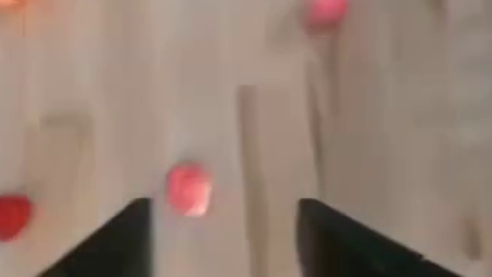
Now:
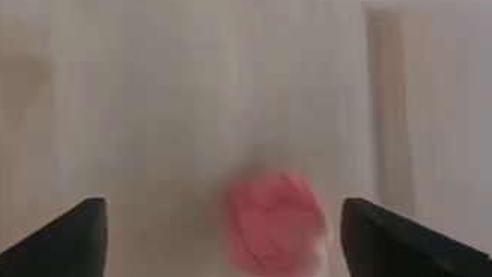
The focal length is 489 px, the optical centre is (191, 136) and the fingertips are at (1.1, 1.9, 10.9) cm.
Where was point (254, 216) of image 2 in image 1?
[177, 182]
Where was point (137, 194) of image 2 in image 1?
[133, 177]
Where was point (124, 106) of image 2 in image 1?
[127, 138]
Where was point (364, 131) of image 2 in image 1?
[236, 142]
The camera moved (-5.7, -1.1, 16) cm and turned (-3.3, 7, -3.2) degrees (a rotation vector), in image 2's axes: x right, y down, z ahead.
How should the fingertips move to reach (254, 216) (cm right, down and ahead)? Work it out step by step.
In image 1: (177, 182)
Lens distortion: small
With the camera's turn undone = (177, 182) rotated by (3.3, -7, 3.2) degrees = (115, 152)
Disparity in x = 115 - 254 = -139 px
Pixels from centre = 115 - 191 = -76 px
Depth = (focal length · move right - pixels from centre · move ahead) / disparity = (489 · (-5.7) - (-76) · 16) / (-139) = (-2787.3 - (-1216)) / (-139) = -1571.3 / (-139) = 11.3 cm
Right of the camera = (x - centre x) · depth / focal length = (254 - 191) · 11.3 / 489 = 1.5 cm
Down from the camera = (y - centre y) · depth / focal length = (216 - 136) · 11.3 / 489 = 1.8 cm
Offset = (right, down, depth) - fingertips = (1.5, 1.8, 11.3) - (1.1, 1.9, 10.9) = (0.4, -0.1, 0.4) cm
Would the fingertips close on that exact spot? yes
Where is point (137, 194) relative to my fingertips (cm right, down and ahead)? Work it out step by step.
In image 1: (133, 177)
Lens distortion: small
With the camera's turn undone = (133, 177) rotated by (3.3, -7, 3.2) degrees = (70, 144)
Disparity in x = 70 - 137 = -67 px
Pixels from centre = 70 - 191 = -121 px
Depth = (focal length · move right - pixels from centre · move ahead) / disparity = (489 · (-5.7) - (-121) · 16) / (-67) = (-2787.3 - (-1936)) / (-67) = -851.3 / (-67) = 12.7 cm
Right of the camera = (x - centre x) · depth / focal length = (137 - 191) · 12.7 / 489 = -1.4 cm
Down from the camera = (y - centre y) · depth / focal length = (194 - 136) · 12.7 / 489 = 1.5 cm
Offset = (right, down, depth) - fingertips = (-1.4, 1.5, 12.7) - (1.1, 1.9, 10.9) = (-2.5, -0.4, 1.8) cm
Would the fingertips close on that exact spot? no
